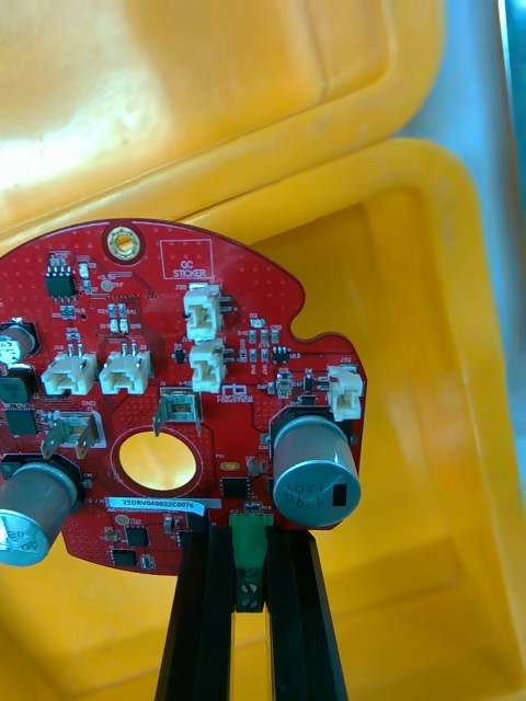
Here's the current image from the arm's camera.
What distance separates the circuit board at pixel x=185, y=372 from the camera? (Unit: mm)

~90 millimeters.

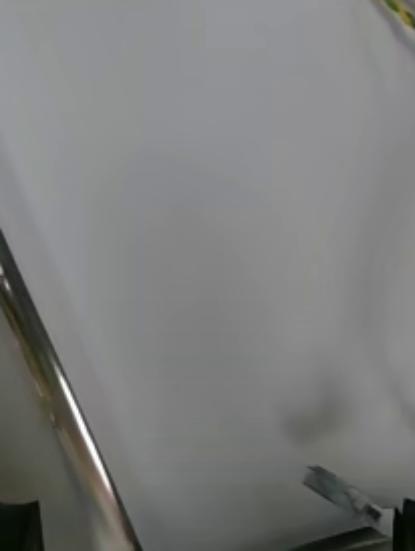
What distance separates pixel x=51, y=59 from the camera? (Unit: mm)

~173 millimeters.

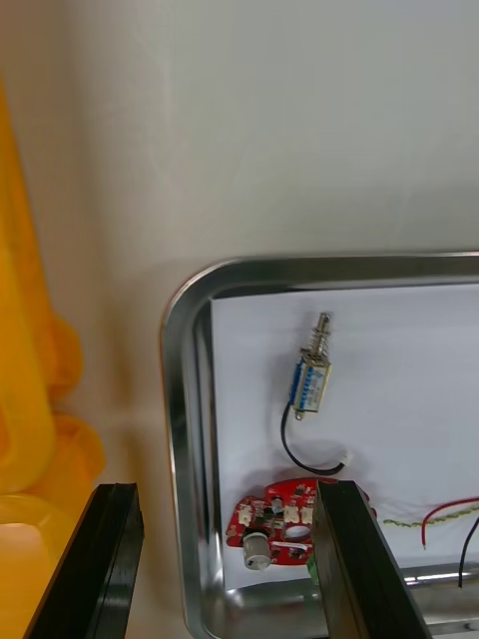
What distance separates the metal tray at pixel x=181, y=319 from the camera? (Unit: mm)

~173 millimeters.

